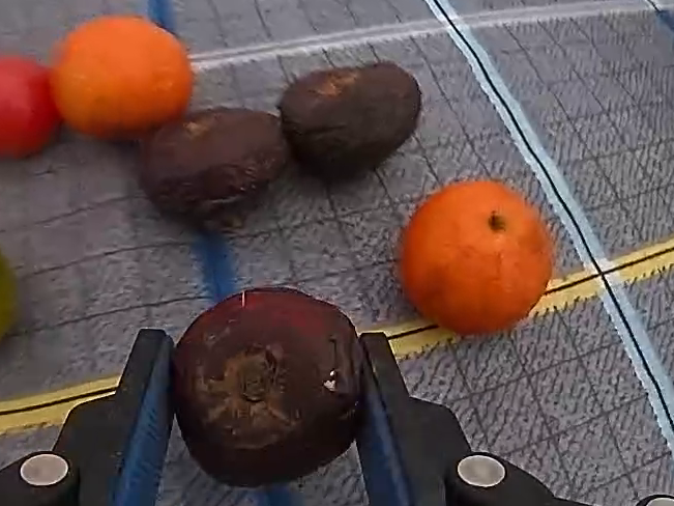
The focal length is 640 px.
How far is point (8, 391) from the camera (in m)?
0.146
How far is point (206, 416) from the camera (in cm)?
9.7
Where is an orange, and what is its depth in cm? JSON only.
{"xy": [476, 255], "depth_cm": 13.6}
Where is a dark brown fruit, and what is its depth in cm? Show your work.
Position in the image: (269, 367)
Edges: (173, 406), (363, 364)
Size in the image = √((363 − 173)² + (406 − 364)²) = 195 px
True size ≈ 3.2 cm
Distance = focal length × true size ÷ size in the image = 640 × 3.2 ÷ 195 = 10.5 cm
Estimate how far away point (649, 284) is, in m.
0.157
